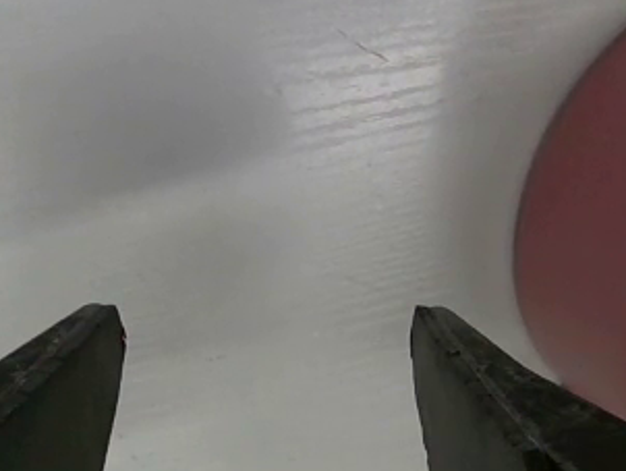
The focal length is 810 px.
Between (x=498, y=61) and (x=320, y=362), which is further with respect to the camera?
(x=320, y=362)

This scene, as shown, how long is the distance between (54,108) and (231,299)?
0.214 ft

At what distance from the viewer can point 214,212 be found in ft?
0.646

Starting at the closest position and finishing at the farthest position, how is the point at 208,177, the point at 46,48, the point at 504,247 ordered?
the point at 46,48 < the point at 208,177 < the point at 504,247

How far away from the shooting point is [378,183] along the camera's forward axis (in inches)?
8.05

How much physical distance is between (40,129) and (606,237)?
0.421ft

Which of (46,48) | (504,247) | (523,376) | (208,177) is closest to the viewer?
(523,376)

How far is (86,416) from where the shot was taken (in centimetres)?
12.3

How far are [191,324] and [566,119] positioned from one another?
108mm

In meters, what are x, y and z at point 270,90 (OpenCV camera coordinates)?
(-0.010, -0.033, 0.187)

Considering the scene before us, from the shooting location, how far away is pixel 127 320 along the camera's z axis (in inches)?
8.02

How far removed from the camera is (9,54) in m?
0.169

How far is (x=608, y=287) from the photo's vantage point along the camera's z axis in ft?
0.595

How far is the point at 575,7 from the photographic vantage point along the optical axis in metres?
0.196

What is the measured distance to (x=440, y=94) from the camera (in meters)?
0.198

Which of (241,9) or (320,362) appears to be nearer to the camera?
(241,9)

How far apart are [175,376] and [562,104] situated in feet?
0.402

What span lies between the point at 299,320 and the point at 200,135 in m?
0.059

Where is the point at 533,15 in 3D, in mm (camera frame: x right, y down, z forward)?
(53, -53, 195)

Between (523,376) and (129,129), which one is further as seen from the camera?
(129,129)

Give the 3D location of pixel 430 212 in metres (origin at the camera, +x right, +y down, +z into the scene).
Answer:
(0.030, -0.006, 0.212)

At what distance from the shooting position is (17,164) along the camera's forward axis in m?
0.180

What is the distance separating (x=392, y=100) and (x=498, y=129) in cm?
3.0
